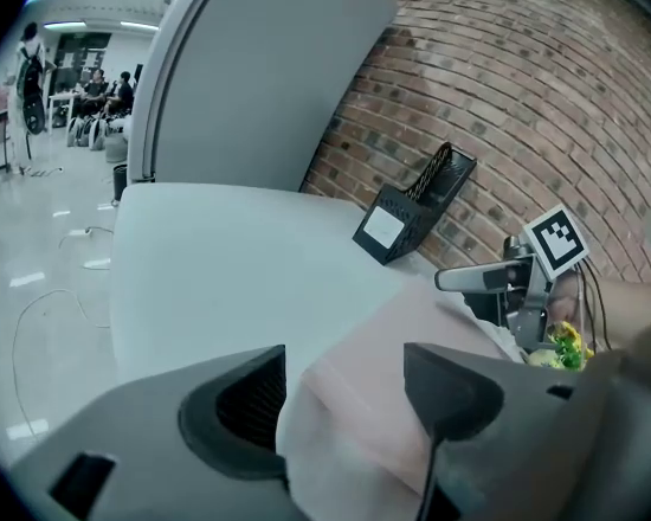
how much deeper in the frame is pixel (x=329, y=111) than the holder at (x=413, y=210)
(Unit: metres) -> 0.236 m
Can you tell if pixel (x=197, y=246) is closer to the camera than pixel (x=339, y=249)? Return a boolean. -> true
depth of pixel (x=329, y=315)
(Unit: metres) -> 0.185 m
